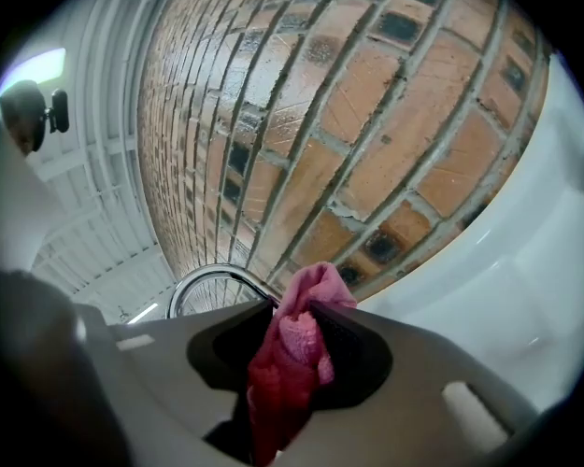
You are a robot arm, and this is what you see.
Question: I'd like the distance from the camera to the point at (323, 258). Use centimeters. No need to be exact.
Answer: Depth: 20 cm.

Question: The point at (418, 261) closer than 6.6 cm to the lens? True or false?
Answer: false

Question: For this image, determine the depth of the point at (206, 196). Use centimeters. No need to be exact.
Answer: Approximately 30 cm.

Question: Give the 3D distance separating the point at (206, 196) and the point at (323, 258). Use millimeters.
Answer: Just about 293 mm.

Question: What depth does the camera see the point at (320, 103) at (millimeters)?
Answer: Somewhere near 117 mm.

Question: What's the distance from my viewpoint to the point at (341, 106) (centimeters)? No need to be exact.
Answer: Its depth is about 11 cm.

